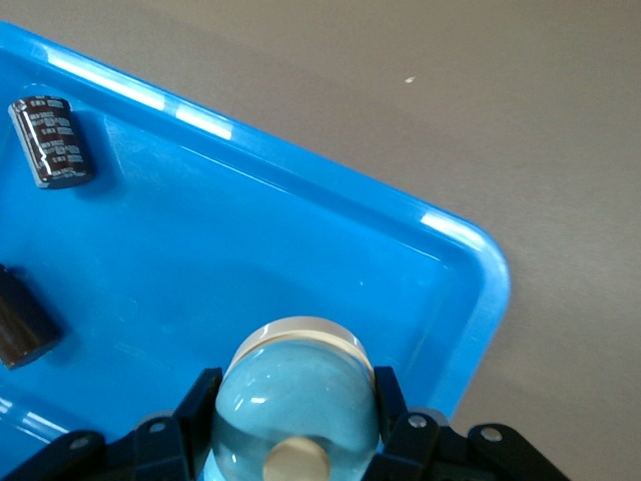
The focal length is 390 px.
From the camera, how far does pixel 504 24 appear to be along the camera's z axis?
0.690 feet

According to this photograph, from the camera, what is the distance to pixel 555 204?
0.215 meters

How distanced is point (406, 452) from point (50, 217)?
25.4 cm

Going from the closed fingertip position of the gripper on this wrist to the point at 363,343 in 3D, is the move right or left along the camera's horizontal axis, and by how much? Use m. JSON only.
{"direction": "right", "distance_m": 0.035}

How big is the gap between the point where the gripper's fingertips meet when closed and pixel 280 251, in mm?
87

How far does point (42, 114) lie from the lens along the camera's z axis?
0.705 feet

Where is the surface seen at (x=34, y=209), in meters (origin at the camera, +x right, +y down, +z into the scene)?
(-0.184, -0.021, 0.245)

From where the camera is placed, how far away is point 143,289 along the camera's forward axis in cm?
24.1

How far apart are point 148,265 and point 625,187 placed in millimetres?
279

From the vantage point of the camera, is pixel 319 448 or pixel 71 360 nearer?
pixel 319 448

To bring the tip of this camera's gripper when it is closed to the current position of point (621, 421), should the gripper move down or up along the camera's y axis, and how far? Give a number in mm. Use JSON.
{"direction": "down", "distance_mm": 43}

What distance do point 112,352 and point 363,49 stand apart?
241 millimetres

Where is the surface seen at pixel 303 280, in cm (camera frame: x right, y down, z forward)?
(-1.1, 2.2, 23.0)

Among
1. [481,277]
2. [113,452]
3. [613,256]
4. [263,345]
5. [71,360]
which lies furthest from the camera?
[71,360]

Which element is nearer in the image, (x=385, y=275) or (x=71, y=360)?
(x=385, y=275)

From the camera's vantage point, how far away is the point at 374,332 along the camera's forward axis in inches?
8.98

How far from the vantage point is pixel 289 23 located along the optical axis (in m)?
0.222

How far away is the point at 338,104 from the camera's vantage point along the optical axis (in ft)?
0.730

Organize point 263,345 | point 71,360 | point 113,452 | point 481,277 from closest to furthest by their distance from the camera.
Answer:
point 113,452
point 263,345
point 481,277
point 71,360

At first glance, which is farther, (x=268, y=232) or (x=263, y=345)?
(x=268, y=232)

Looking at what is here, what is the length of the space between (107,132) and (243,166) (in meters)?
0.090

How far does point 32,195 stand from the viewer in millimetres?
245

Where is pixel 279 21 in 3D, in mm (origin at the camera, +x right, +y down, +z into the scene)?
(-25, -127, 222)

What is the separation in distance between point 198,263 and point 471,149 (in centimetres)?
17.3

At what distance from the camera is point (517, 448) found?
0.321 ft

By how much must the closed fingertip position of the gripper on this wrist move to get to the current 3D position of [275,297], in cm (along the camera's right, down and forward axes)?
(-1.7, -2.7, 6.9)

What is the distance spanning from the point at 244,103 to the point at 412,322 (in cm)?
16.1
